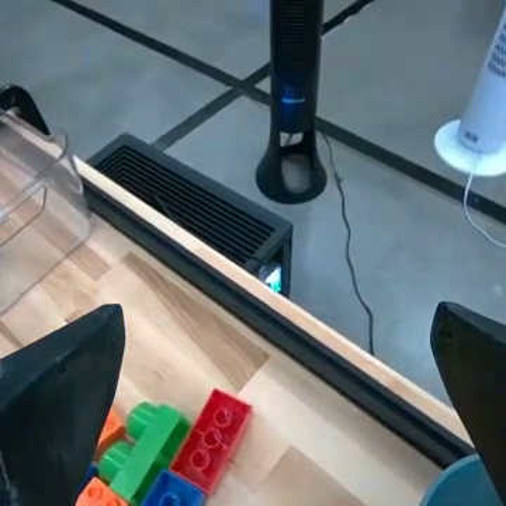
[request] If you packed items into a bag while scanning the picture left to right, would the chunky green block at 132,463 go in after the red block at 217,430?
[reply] no
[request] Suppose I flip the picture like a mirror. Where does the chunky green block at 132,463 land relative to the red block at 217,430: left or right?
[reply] right
